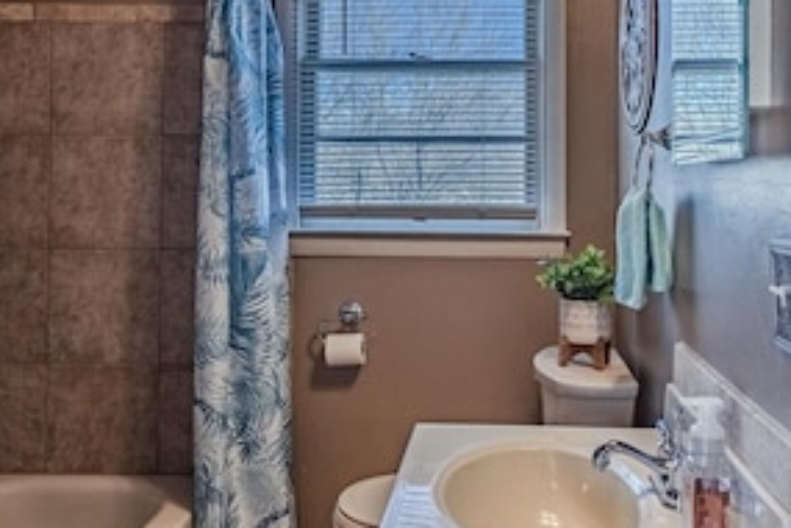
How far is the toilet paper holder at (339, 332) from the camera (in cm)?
249.2
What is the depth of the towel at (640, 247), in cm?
175.7
